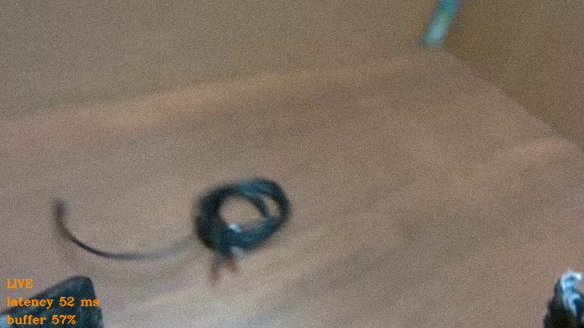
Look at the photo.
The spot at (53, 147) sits 66.7 cm from the camera.
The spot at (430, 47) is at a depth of 115.0 cm.
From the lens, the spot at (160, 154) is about 69.6 cm away.
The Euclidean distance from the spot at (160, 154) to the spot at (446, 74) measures 69.8 cm.
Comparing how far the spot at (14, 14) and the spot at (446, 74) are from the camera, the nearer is the spot at (14, 14).
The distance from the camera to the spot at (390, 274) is 61.2 cm.
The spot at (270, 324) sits 53.4 cm from the camera.
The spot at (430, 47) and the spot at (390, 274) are 73.6 cm apart.
